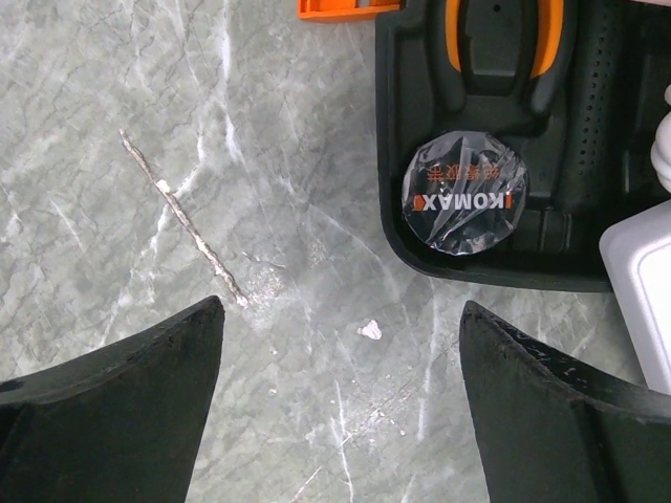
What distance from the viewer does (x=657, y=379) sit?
0.565ft

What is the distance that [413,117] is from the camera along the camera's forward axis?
0.185 m

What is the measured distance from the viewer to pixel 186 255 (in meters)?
0.234

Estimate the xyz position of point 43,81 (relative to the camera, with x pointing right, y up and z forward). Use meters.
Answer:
(-0.139, 0.081, 0.221)

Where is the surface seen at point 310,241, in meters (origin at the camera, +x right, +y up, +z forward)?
(-0.012, 0.005, 0.228)

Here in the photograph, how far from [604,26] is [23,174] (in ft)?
0.894

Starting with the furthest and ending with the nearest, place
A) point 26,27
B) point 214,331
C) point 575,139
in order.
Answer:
point 26,27 → point 575,139 → point 214,331

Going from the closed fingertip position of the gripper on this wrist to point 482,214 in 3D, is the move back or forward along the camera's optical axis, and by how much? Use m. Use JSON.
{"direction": "forward", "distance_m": 0.041}

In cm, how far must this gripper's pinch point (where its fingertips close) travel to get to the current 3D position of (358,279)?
8.2

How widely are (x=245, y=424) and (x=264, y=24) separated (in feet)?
0.673

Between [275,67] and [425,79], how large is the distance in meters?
0.073

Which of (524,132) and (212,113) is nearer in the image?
(524,132)

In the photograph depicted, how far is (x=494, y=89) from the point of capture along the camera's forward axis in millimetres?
189

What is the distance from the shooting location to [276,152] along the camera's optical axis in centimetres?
22.0

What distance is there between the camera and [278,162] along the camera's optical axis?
221mm

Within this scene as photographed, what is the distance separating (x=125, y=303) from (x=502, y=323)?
0.198m

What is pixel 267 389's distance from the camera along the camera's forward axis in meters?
0.246

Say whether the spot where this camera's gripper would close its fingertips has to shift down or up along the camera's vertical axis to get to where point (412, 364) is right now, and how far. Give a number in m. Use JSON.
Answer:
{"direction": "down", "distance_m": 0.041}

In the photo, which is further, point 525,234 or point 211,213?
point 211,213

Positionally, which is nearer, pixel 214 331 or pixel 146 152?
pixel 214 331

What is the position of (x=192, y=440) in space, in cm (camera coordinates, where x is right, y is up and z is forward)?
(-3.8, -5.1, 12.2)

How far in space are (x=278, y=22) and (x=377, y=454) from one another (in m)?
0.227

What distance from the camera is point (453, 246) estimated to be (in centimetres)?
19.5

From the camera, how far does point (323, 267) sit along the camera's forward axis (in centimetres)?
23.0

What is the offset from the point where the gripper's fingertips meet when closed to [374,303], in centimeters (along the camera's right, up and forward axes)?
(1.8, -0.8, 8.3)

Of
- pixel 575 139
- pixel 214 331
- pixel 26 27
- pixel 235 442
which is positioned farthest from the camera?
pixel 235 442
